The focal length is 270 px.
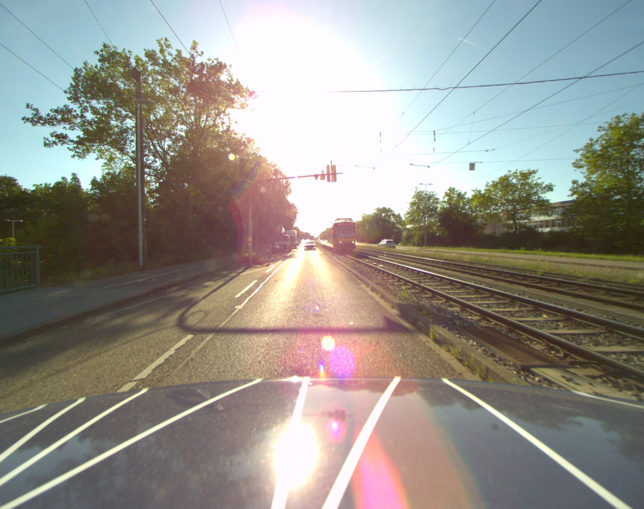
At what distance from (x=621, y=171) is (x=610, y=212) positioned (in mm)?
4645

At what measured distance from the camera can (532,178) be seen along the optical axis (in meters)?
39.4

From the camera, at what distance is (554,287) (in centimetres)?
909

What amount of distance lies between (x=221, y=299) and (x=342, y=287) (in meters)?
3.85

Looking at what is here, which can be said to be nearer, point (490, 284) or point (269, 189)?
point (490, 284)

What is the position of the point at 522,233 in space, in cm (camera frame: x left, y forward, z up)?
(-2807, 3965, 303)

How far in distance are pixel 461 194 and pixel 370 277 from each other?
46.3 metres

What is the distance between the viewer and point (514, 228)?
131ft

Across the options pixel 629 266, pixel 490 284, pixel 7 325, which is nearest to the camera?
pixel 7 325

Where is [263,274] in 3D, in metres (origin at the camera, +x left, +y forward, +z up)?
(2.98, 13.24, -0.98)

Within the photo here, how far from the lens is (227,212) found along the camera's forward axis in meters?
32.6

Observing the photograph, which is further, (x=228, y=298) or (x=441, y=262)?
(x=441, y=262)

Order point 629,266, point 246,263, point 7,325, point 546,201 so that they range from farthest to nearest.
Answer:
point 546,201 → point 246,263 → point 629,266 → point 7,325

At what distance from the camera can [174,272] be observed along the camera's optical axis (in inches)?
535

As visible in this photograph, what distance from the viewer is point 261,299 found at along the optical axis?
7639 mm

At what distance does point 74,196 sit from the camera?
46.1 ft

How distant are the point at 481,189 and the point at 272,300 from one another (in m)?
43.1

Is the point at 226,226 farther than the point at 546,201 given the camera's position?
No

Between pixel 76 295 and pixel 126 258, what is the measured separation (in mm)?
8491

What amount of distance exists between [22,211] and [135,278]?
4704 cm

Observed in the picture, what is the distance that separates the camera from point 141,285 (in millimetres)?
9791

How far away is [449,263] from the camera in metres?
15.6

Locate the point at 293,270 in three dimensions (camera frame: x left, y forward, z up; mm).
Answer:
(1648, 14660, -842)
